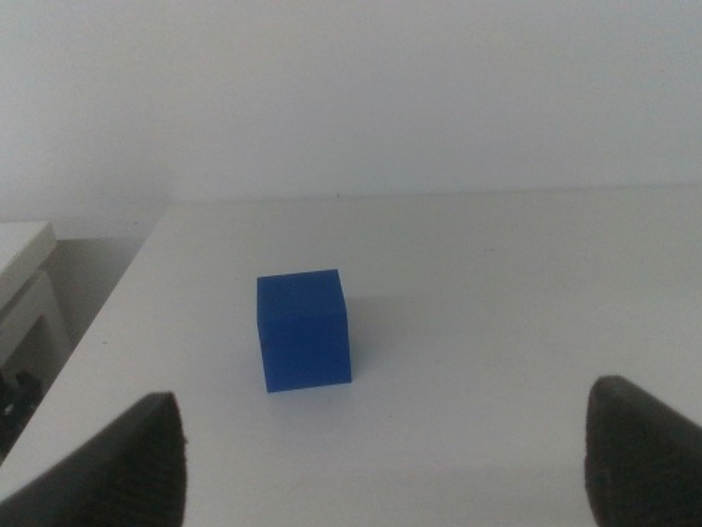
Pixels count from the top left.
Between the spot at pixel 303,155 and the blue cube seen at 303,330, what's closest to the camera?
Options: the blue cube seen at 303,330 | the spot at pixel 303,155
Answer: the blue cube seen at 303,330
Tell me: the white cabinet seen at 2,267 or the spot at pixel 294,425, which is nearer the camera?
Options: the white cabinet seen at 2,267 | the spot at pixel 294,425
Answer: the spot at pixel 294,425
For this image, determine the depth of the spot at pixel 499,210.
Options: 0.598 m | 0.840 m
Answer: 0.598 m
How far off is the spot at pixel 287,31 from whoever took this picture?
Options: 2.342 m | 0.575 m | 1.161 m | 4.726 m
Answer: 0.575 m
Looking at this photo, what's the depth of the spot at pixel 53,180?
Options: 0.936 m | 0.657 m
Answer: 0.657 m
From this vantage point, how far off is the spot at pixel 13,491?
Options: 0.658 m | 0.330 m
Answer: 0.330 m
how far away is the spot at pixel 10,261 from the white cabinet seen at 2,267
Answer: 0.013 m
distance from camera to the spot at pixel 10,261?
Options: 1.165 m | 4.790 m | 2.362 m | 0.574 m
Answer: 0.574 m
